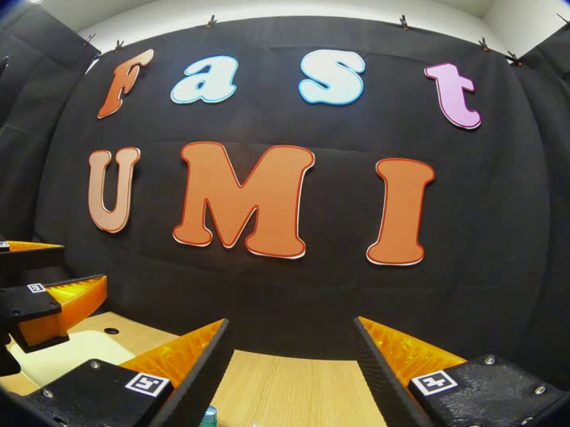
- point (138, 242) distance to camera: 68.3 centimeters
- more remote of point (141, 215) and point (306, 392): point (141, 215)
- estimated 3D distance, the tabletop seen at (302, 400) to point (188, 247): 54.2 centimeters
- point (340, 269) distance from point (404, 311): 23.5 centimeters
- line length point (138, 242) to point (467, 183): 98.2 centimeters
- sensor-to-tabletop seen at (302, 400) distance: 43.8 centimeters
